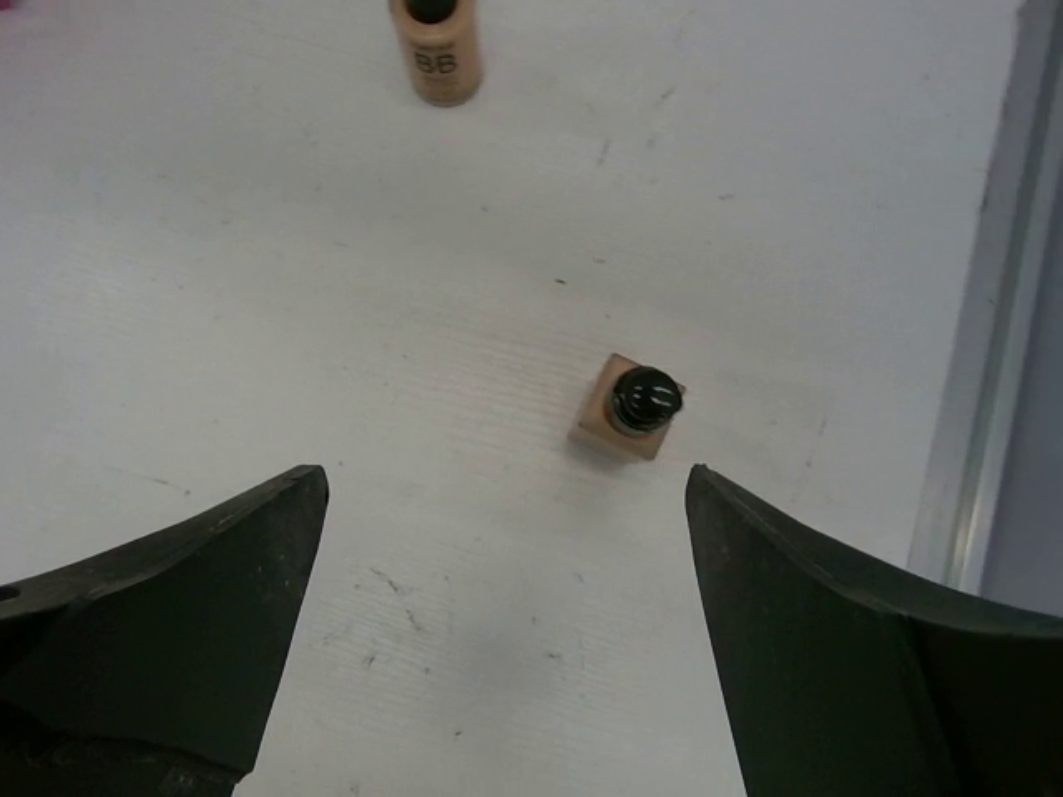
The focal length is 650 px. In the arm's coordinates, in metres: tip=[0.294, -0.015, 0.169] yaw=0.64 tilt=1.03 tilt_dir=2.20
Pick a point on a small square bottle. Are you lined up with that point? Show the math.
Small square bottle: at (631, 404)
Going straight down, the gripper lands at: (514, 490)
Gap right in the image ≈ 0.039 m
Gap up in the image ≈ 0.027 m
Image right, in the arm's axes = (cos(yaw), sin(yaw)) = (cos(0.64), sin(0.64)) = (0.802, 0.597)
Image up, in the arm's axes = (-sin(yaw), cos(yaw)) = (-0.597, 0.802)
Move = gap right × image right + gap up × image up = 0.039 × (0.802, 0.597) + 0.027 × (-0.597, 0.802) = (0.015, 0.045) m
Target = tip + move = (0.294, -0.015) + (0.015, 0.045) = (0.309, 0.030) m
Length of the move = √(0.015² + 0.045²) = 0.047 m
Lined up (within 0.02 m)? 0.047 ≥ 0.02, so no
